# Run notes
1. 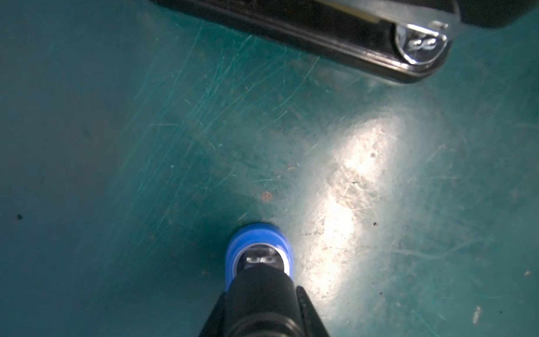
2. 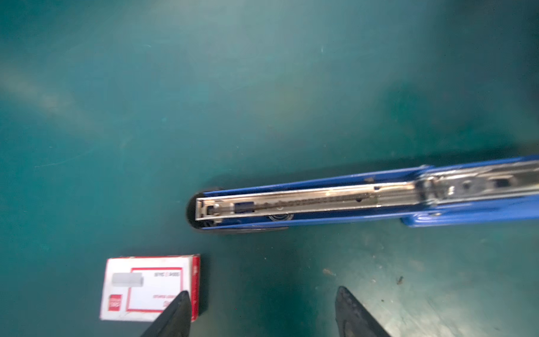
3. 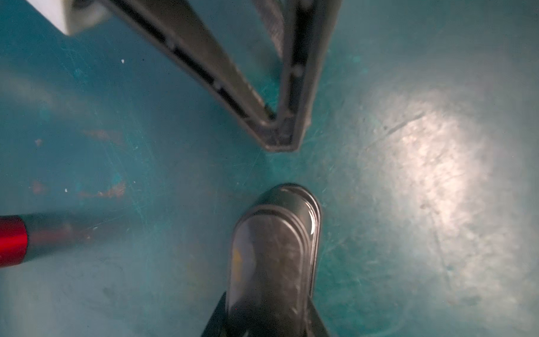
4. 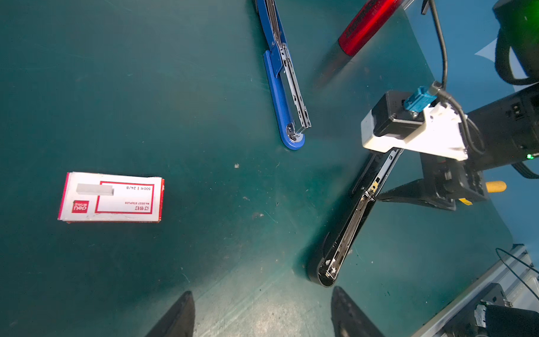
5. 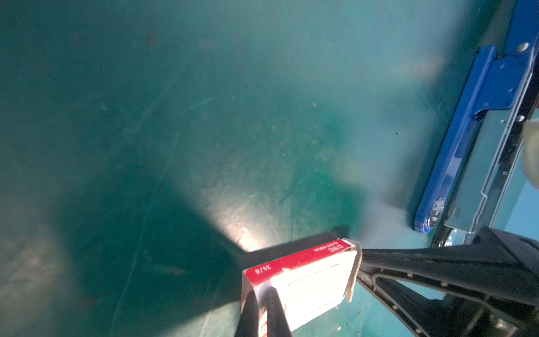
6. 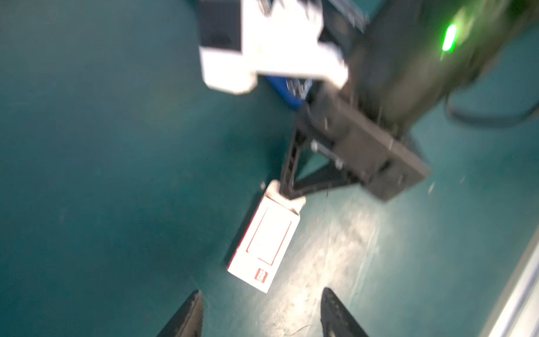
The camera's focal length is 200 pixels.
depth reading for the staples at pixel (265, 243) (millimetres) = 174
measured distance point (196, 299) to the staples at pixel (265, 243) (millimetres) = 97
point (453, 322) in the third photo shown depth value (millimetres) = 96
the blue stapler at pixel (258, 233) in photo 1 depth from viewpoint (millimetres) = 103
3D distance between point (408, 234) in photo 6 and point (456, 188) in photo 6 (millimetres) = 82
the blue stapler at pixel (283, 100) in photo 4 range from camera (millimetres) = 284
